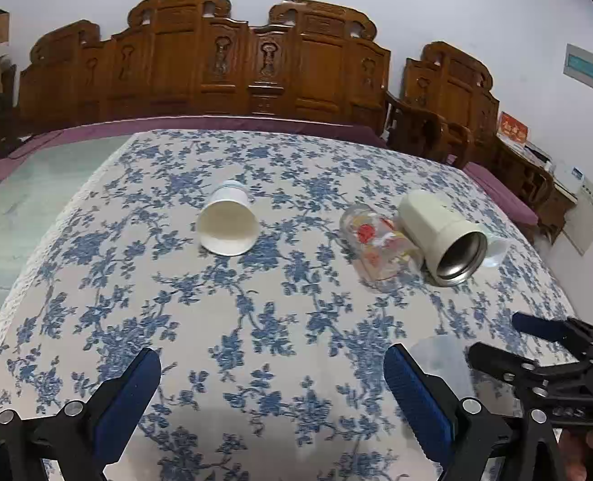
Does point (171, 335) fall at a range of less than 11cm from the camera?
No

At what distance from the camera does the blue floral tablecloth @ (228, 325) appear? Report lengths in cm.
I'd say 24.6cm.

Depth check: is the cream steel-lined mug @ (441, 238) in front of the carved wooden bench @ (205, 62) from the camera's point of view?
Yes

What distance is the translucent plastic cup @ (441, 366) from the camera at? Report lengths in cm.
24.4cm, roughly.

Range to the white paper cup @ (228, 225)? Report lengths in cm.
Estimated at 30.1cm.

